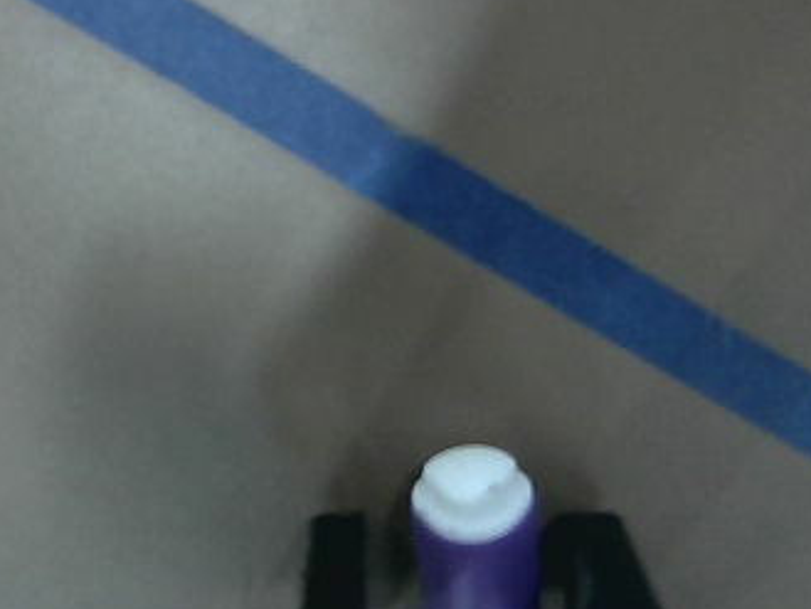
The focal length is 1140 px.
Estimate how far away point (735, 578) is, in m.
0.16
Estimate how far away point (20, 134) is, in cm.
13.8
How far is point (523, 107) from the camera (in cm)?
13.6
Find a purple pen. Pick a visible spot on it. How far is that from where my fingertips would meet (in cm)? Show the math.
Where the fingertips would meet: pixel (465, 584), depth: about 16.0 cm
Purple pen: pixel (476, 516), depth: about 14.0 cm
Ahead = object depth - fingertip depth = 14.0 - 16.0 = -2.0 cm
Right of the fingertips: about 0.0 cm
Down from the fingertips: about -1.6 cm
Total distance = sqrt(ahead^2 + right^2 + down^2) = sqrt((-2.0)^2 + 0.0^2 + (-1.6)^2) = 2.6 cm
